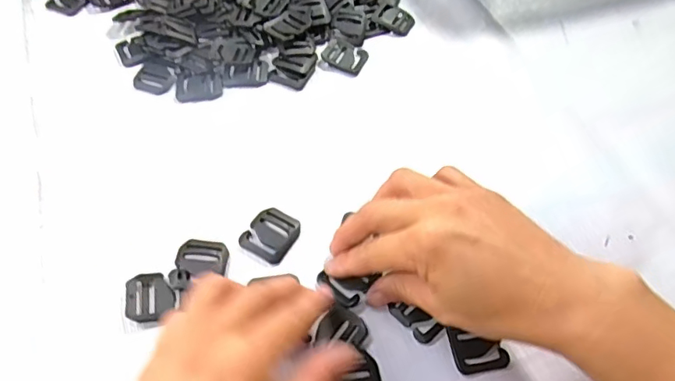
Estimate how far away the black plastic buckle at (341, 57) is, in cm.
42.5
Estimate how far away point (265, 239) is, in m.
0.324
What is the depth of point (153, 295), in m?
0.295
